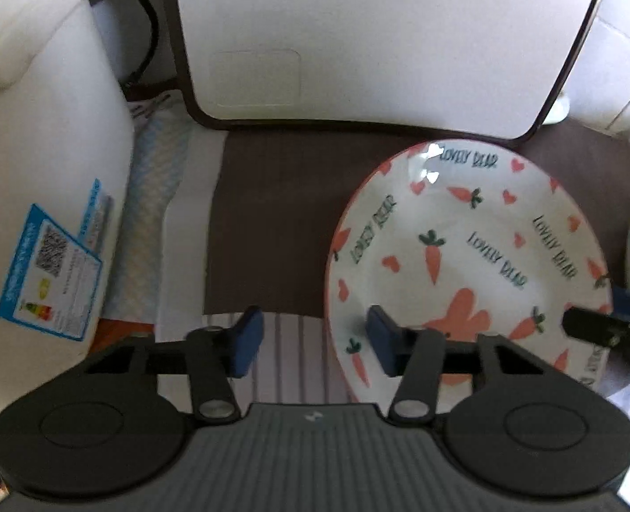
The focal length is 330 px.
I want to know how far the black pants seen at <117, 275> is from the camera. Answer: black pants not found
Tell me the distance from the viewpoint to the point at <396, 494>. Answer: 4 centimetres
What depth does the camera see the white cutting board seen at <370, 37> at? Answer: 15 centimetres
